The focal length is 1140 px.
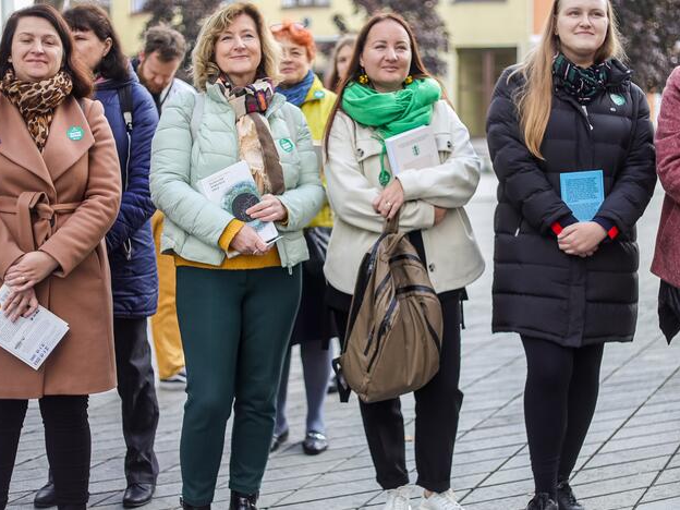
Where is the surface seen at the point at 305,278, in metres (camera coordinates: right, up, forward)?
(-0.17, -0.12, 5.63)

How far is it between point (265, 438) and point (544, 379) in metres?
1.14

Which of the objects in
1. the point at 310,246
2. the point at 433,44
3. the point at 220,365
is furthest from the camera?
the point at 433,44

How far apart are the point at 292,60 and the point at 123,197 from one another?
4.59ft

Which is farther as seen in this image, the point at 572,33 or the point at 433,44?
the point at 433,44

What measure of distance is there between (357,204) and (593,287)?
0.98 metres

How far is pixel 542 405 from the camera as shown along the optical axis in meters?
4.50

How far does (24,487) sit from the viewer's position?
5.20m

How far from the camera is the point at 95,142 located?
4372 mm

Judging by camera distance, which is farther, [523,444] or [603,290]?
[523,444]

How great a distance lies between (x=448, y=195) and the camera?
4.53m

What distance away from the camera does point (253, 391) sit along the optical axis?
456 centimetres

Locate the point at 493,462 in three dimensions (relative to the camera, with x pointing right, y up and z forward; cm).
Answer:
(72, -98, 538)

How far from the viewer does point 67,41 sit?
4.38 metres

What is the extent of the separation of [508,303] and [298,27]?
232cm

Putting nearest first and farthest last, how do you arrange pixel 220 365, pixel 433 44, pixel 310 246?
pixel 220 365
pixel 310 246
pixel 433 44

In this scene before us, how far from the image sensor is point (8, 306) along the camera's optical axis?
4132mm

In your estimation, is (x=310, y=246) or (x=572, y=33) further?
(x=310, y=246)

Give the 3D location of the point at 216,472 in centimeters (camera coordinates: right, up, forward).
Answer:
(-49, -87, 456)

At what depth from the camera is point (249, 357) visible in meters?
4.54

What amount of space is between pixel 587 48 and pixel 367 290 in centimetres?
128

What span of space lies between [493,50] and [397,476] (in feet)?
111

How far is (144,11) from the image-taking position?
28897mm
